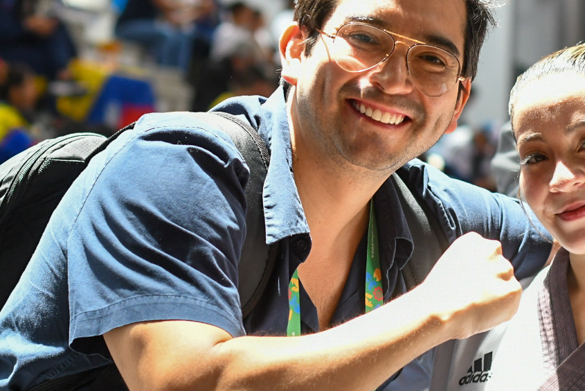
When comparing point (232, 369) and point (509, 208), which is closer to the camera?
point (232, 369)

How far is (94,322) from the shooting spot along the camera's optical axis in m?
1.20

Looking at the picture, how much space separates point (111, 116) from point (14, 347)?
5.82m

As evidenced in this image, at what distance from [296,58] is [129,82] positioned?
18.8 ft

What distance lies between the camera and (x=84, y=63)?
797 centimetres

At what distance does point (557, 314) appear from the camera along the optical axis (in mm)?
1580

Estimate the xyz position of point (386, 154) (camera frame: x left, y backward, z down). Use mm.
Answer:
(-138, -1505, -59)

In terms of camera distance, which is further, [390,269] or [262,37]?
[262,37]

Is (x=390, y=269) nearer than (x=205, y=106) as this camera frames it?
Yes

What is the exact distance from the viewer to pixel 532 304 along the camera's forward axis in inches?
64.5

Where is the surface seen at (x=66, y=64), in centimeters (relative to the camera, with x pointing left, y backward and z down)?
(166, -769, -96)

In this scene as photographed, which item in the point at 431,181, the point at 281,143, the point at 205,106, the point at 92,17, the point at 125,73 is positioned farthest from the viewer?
the point at 92,17

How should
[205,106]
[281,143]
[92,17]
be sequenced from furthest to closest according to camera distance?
1. [92,17]
2. [205,106]
3. [281,143]

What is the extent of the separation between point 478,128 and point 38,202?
24.2 feet

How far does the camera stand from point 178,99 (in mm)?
9342

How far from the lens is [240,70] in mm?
6919

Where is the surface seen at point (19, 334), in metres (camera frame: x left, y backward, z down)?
(0.36, -1.37, 0.18)

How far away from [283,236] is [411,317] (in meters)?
0.24

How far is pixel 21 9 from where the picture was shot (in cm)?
746

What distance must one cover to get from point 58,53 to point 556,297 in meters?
6.50

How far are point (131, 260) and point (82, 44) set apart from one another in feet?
27.5

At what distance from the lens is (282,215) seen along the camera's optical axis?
1.39 m

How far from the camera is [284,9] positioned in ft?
40.4
